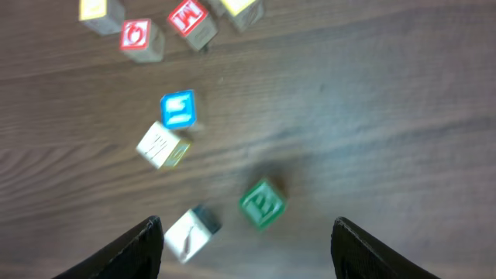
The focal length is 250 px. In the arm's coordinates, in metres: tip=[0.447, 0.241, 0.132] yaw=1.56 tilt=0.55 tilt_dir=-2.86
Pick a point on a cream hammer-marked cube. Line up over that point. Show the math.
Cream hammer-marked cube: at (163, 147)
Spot straight below the gripper: (269, 195)
Error right in the image ≈ -0.093 m
Error up in the image ≈ 0.038 m
Image right, in the arm's axes = (cos(yaw), sin(yaw)) = (cos(1.56), sin(1.56)) = (0.011, 1.000)
Image up, in the arm's axes = (-sin(yaw), cos(yaw)) = (-1.000, 0.011)
Move = error right * image right + error up * image up = -0.093 * (0.011, 1.000) + 0.038 * (-1.000, 0.011) = (-0.039, -0.093) m
Goal = tip + move = (0.447, 0.241) + (-0.039, -0.093) = (0.408, 0.148) m
Length of the move = sqrt((-0.039)^2 + (-0.093)^2) = 0.101 m
Lined up before the move (within 0.02 m)? 0.101 >= 0.02, so no
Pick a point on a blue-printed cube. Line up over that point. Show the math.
Blue-printed cube: at (183, 116)
Spot straight below the gripper: (269, 195)
Error right in the image ≈ -0.076 m
Error up in the image ≈ 0.065 m
Image right, in the arm's axes = (cos(yaw), sin(yaw)) = (cos(1.56), sin(1.56)) = (0.011, 1.000)
Image up, in the arm's axes = (-sin(yaw), cos(yaw)) = (-1.000, 0.011)
Move = error right * image right + error up * image up = -0.076 * (0.011, 1.000) + 0.065 * (-1.000, 0.011) = (-0.066, -0.075) m
Goal = tip + move = (0.447, 0.241) + (-0.066, -0.075) = (0.381, 0.166) m
Length of the move = sqrt((-0.066)^2 + (-0.075)^2) = 0.100 m
Lined up before the move (within 0.02 m)? 0.100 >= 0.02, so no
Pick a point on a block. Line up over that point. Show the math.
Block: at (102, 12)
Spot straight below the gripper: (269, 195)
Error right in the image ≈ -0.168 m
Error up in the image ≈ 0.174 m
Image right, in the arm's axes = (cos(yaw), sin(yaw)) = (cos(1.56), sin(1.56)) = (0.011, 1.000)
Image up, in the arm's axes = (-sin(yaw), cos(yaw)) = (-1.000, 0.011)
Move = error right * image right + error up * image up = -0.168 * (0.011, 1.000) + 0.174 * (-1.000, 0.011) = (-0.176, -0.166) m
Goal = tip + move = (0.447, 0.241) + (-0.176, -0.166) = (0.271, 0.075) m
Length of the move = sqrt((-0.176)^2 + (-0.166)^2) = 0.242 m
Lined up before the move (within 0.02 m)? 0.242 >= 0.02, so no
